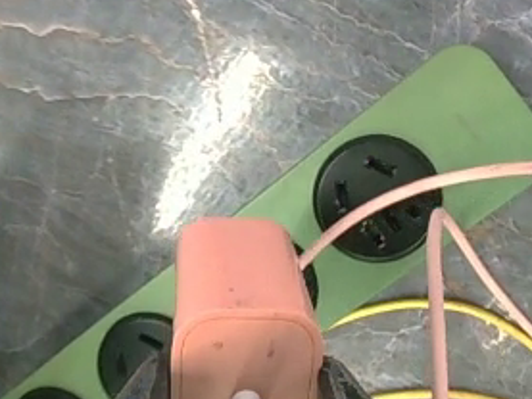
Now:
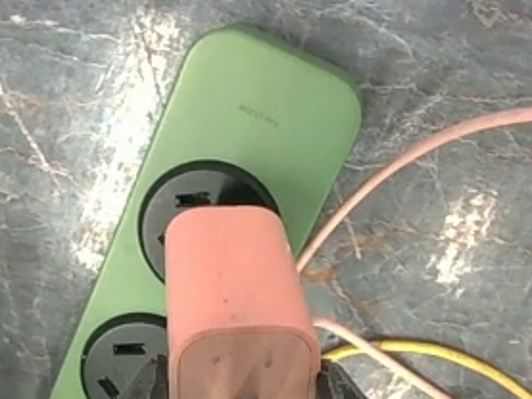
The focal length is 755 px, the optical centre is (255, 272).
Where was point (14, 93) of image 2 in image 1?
[209, 21]
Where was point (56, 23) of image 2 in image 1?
out of view
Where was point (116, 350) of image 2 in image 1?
hidden
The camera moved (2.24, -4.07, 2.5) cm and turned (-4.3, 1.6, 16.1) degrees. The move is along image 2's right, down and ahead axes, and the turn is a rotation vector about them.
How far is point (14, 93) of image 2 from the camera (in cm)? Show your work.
In image 1: (209, 21)
Lens distortion: small
With the camera's turn undone = (209, 21) rotated by (4.3, -1.6, -16.1) degrees = (108, -17)
Disparity in y = -17 - 93 = -110 px
Pixels from centre = -17 - 272 = -289 px
Depth = (focal length * move down - pixels from centre * move ahead) / disparity = (755 * (-4.07) - (-289) * 2.5) / (-110) = (-3072.85 - (-722.5)) / (-110) = -2350.35 / (-110) = 21.4 cm
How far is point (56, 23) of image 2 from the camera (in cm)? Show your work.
In image 1: out of view, so can't triangulate
Depth by eye: about 20.7 cm
